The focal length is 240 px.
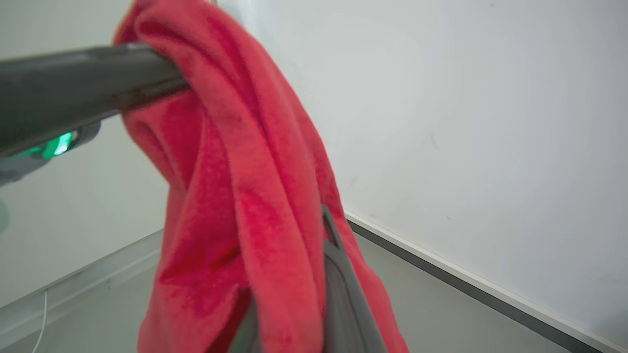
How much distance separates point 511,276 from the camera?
0.52m

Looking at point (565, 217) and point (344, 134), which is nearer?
point (565, 217)

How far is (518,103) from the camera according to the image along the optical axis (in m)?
0.38

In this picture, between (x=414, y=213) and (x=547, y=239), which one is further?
(x=414, y=213)

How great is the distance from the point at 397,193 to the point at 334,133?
0.820 ft

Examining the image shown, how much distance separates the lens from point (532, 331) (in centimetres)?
47.7

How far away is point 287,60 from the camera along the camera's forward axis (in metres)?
0.71

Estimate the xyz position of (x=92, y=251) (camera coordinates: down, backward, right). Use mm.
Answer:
(152, -634, -596)

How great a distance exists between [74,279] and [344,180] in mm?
806

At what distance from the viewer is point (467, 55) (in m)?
0.40

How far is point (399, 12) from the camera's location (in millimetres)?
443

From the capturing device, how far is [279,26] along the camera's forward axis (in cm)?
67.1

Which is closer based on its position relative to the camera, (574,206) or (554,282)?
(574,206)

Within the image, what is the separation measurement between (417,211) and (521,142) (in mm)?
274

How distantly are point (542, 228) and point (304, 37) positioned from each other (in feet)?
2.27

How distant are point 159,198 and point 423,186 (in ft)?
2.57

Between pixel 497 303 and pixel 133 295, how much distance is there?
90.5 centimetres

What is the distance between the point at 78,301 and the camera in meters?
0.61

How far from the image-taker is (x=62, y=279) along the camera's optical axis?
1.946ft

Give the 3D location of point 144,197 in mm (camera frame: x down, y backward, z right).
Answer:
(5, -744, -524)

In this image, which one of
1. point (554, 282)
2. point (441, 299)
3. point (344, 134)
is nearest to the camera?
point (554, 282)

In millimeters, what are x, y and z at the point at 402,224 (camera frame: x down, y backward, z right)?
(80, -682, 259)

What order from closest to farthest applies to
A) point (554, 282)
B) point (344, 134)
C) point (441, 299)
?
point (554, 282)
point (441, 299)
point (344, 134)
